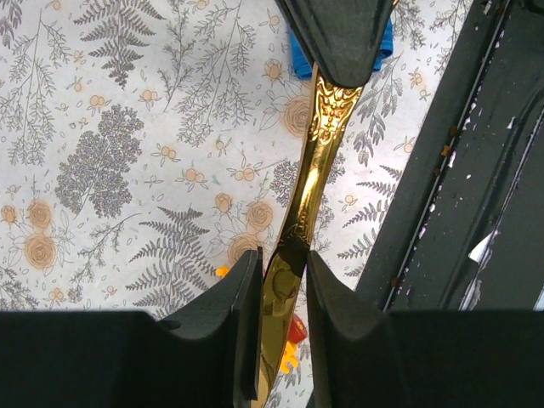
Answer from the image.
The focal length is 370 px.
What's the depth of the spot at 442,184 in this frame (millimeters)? About 335 millimeters.
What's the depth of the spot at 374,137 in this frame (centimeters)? Somewhere near 34.5 centimeters.
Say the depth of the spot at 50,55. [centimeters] Approximately 40.1 centimeters.
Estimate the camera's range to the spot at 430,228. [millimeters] That's 338 millimeters.
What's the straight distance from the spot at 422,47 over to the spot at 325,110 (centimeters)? They're about 27.1 centimeters apart.
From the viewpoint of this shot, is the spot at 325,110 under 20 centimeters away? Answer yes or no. Yes.
